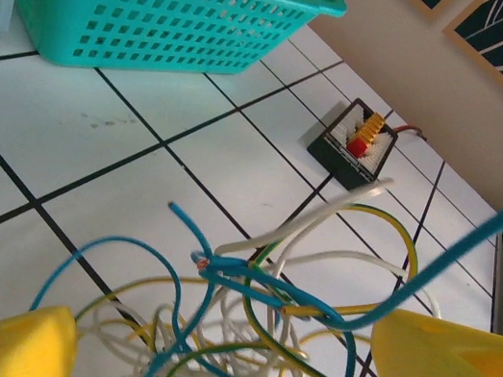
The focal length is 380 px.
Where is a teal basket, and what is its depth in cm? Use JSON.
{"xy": [212, 13], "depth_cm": 25.6}
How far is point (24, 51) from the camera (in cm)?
25.1
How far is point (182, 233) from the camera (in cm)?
23.2
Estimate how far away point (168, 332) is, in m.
0.190
